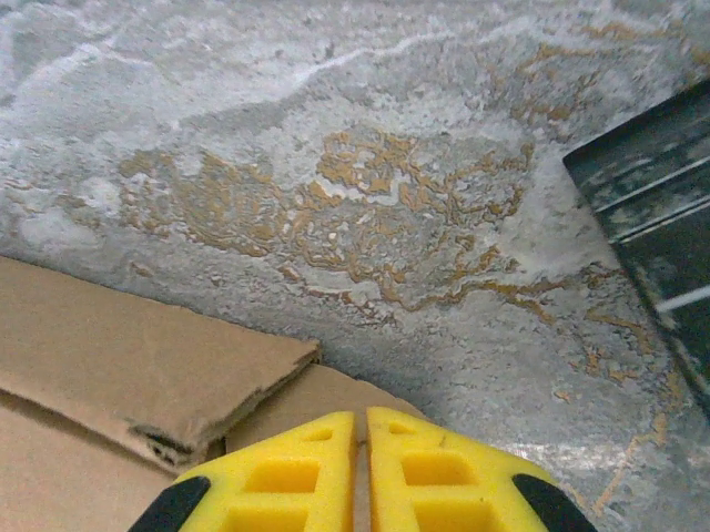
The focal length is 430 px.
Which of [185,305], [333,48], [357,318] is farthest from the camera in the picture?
[185,305]

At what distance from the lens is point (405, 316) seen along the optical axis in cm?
11.3

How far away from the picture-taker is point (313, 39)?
100 millimetres

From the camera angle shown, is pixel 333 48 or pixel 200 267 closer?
pixel 333 48

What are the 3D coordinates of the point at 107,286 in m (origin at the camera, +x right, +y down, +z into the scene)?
(-0.088, 0.007, 0.153)

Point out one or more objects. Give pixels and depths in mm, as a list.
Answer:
- checkered board (655, 222): 51 mm

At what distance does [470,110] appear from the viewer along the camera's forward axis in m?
0.092

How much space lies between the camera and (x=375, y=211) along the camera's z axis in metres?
0.107

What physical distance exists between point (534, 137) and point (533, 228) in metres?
0.019

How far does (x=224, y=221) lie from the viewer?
4.92 inches

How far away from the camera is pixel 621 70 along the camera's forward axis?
0.081m

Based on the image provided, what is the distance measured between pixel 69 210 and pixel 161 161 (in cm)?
4.8

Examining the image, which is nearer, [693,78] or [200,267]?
[693,78]

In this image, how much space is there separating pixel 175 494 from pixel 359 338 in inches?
2.64

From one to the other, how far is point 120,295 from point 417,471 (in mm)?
116

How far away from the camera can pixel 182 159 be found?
12.4 cm

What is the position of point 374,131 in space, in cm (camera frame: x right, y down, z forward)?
(0.4, -3.2, 10.1)

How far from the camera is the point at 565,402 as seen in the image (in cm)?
10.5
